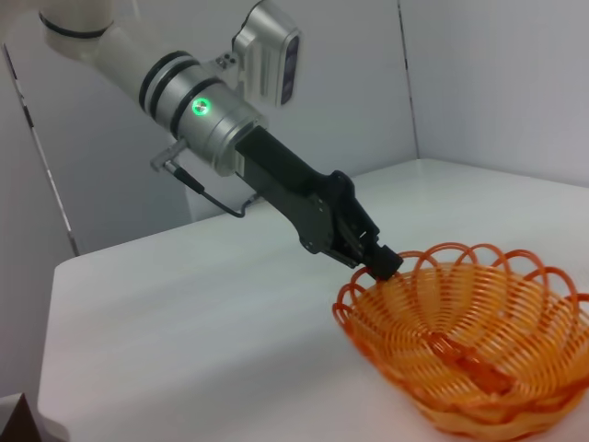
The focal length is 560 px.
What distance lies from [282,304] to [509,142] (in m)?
0.433

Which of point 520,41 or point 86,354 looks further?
point 520,41

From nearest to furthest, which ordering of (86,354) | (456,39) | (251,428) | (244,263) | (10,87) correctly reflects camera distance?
1. (251,428)
2. (86,354)
3. (244,263)
4. (456,39)
5. (10,87)

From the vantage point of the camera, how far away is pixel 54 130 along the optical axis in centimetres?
106.2

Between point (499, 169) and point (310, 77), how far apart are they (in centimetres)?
31.5

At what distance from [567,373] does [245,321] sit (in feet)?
0.817

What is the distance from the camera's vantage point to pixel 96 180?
110.5 centimetres

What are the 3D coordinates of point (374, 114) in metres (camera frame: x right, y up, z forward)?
(0.121, 0.178, 0.918)

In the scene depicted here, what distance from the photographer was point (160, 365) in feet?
1.361

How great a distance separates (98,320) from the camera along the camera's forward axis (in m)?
0.523

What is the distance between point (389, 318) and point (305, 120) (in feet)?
1.828

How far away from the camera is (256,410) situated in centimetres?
33.6

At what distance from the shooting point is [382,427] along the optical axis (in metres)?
0.297

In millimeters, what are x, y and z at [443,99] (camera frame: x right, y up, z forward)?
(217, 186, 850)

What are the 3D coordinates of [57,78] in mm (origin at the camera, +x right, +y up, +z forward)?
(-448, 266, 1039)

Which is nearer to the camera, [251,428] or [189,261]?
[251,428]

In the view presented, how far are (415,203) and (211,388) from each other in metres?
0.382

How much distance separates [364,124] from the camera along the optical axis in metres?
0.916

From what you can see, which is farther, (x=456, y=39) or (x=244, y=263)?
(x=456, y=39)

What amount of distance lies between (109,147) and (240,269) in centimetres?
63.6

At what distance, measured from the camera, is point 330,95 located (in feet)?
2.906

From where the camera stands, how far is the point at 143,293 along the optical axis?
0.567 m

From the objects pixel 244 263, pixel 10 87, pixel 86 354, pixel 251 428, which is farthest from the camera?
pixel 10 87
